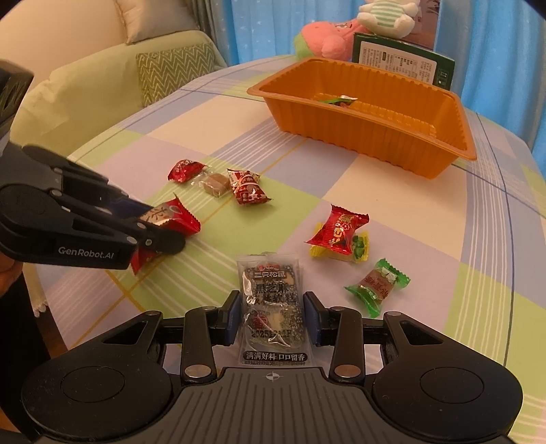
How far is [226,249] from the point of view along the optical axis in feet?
0.67

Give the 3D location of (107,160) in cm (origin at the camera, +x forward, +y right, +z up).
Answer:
(30.7, -24.2, 11.1)

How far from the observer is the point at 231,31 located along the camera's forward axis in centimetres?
108.2

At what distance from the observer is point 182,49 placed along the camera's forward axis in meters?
0.98

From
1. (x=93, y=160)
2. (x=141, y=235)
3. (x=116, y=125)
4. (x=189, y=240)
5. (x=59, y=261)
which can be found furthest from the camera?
(x=116, y=125)

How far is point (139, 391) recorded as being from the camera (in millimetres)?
45

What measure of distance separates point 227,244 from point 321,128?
0.595 ft

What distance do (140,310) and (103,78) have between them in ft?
4.22

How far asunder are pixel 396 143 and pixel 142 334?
27.6cm

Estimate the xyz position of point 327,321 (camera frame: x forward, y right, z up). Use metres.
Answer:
(0.096, 0.022, -0.034)

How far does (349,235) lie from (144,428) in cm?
16.2

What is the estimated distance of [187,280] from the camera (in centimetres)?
18.6

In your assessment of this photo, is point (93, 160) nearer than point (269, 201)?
No

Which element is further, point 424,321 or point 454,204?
point 454,204

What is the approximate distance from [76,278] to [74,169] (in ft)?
0.33

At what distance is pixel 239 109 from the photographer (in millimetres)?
376

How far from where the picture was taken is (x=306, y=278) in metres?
0.18

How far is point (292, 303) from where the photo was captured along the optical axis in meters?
0.13

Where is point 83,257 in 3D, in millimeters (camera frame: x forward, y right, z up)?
(101, -94, -11)

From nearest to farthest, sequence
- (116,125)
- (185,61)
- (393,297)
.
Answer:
(393,297)
(116,125)
(185,61)

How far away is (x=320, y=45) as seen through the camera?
45.1cm

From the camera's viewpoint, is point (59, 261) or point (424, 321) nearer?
point (59, 261)

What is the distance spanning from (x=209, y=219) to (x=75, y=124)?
123.5 centimetres
